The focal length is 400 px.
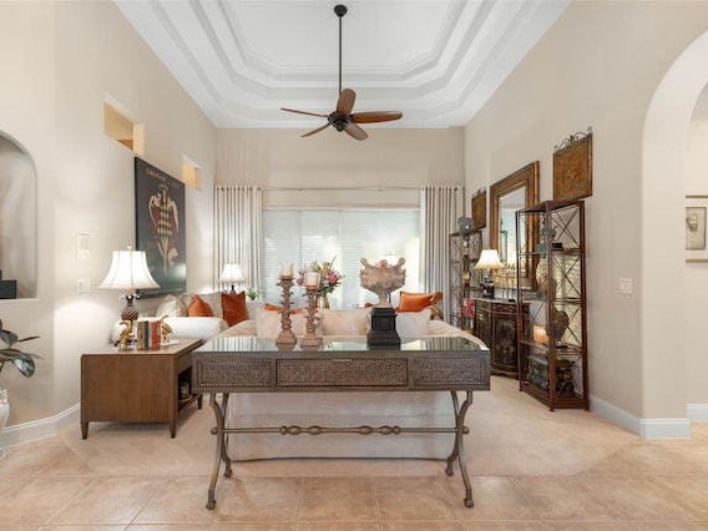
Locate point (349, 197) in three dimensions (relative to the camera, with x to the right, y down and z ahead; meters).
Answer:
(-0.09, -1.19, 6.95)

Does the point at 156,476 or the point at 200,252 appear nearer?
the point at 156,476

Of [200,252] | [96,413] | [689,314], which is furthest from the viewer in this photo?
[200,252]

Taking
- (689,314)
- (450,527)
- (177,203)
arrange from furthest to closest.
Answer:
(177,203) → (689,314) → (450,527)

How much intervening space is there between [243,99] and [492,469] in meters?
5.71

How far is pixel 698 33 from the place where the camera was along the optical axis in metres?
2.70

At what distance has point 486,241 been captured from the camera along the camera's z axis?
6003 mm

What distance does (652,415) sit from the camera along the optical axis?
2959 millimetres

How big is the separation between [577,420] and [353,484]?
208 cm

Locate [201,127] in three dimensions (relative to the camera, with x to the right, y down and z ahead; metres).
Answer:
(-2.41, -2.16, 6.10)

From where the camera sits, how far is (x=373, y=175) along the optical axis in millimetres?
6983

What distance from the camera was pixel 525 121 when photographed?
4754mm

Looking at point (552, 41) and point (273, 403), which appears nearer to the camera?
point (273, 403)

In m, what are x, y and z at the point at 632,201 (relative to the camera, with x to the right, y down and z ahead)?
(2.09, -0.48, 3.08)

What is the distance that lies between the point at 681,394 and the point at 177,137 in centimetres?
585

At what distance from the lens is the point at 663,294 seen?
2989 millimetres

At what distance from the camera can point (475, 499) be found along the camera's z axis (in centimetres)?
216

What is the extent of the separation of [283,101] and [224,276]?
282 centimetres

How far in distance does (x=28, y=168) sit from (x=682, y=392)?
16.7ft

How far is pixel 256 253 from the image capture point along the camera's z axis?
6.75m

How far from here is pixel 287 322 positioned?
229 cm

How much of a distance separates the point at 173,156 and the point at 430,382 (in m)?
4.54
